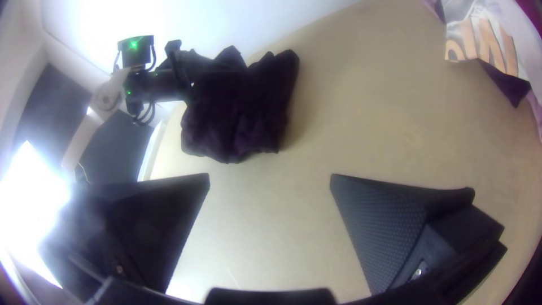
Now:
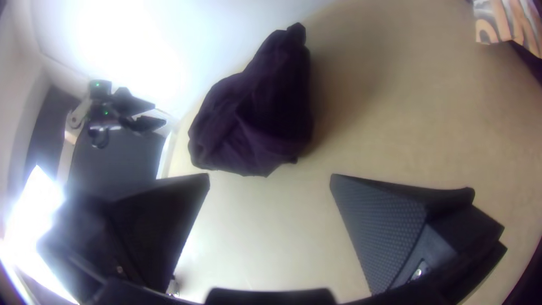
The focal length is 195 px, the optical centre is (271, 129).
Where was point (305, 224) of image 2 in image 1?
[281, 207]
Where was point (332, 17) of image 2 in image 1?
[323, 28]
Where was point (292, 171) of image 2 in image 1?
[272, 161]
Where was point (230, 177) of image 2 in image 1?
[215, 164]
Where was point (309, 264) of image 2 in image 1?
[282, 244]
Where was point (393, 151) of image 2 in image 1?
[361, 145]
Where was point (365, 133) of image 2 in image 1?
[338, 129]
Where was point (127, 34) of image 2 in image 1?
[130, 22]
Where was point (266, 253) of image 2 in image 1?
[244, 234]
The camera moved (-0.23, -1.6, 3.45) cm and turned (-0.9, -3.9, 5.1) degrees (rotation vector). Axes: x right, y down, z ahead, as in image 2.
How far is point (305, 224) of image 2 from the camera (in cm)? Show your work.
Match in image 1: (281, 207)
Lens distortion: too large to triangulate
Depth ≈ 21.0 cm
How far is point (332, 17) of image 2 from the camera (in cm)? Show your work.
Match in image 1: (323, 28)
Lens distortion: too large to triangulate
Depth ≈ 30.5 cm
